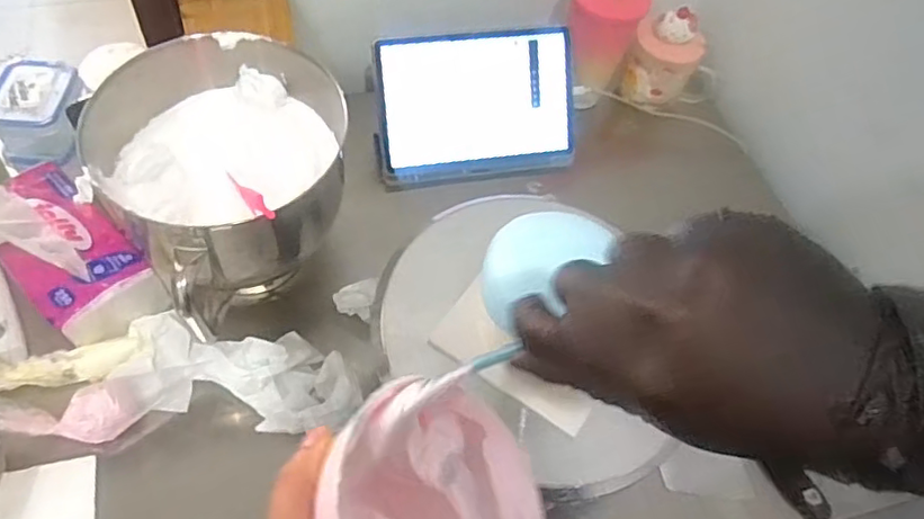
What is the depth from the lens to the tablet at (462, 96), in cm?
84.7
